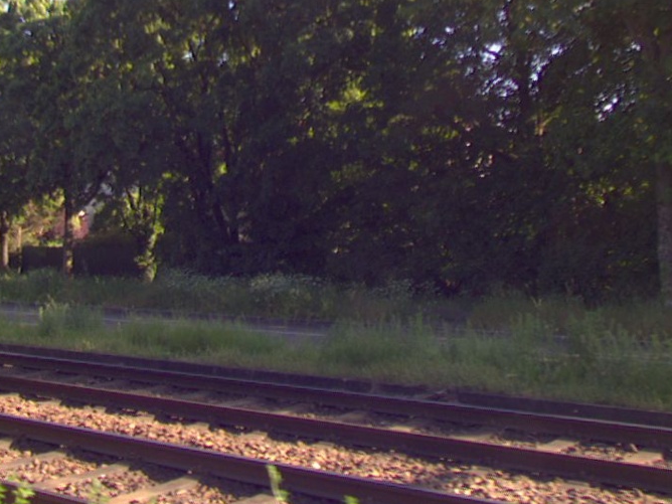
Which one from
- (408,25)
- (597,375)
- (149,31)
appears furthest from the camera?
(149,31)

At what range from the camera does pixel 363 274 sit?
29348 mm

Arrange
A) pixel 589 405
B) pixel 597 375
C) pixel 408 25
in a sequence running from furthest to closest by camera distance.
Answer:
pixel 408 25
pixel 597 375
pixel 589 405

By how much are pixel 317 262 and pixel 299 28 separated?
9.15 meters

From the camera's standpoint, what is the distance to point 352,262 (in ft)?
98.5

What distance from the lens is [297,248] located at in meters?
30.3

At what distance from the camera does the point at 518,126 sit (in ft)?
86.4

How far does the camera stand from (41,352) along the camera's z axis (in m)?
13.7

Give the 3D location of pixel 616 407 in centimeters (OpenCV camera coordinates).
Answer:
(245, 135, 942)

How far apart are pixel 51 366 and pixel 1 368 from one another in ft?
2.55

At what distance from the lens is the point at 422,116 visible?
24756 millimetres

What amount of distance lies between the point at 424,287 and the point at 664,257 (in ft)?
20.8

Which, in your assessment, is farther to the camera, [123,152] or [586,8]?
[123,152]

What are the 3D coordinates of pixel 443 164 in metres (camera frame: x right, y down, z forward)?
(2.85, -2.36, 28.19)

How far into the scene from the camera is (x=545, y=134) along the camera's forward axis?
946 inches

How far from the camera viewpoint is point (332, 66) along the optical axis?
24299mm

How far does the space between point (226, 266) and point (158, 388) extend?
23.7 metres

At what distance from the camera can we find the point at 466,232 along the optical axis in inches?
1067

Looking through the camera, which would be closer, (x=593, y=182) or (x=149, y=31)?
(x=593, y=182)

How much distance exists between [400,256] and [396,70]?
590cm

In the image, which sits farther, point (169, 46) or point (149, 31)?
point (169, 46)

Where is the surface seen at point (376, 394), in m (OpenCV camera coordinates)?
(0.38, 1.42, 10.47)

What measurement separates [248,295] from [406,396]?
790 inches
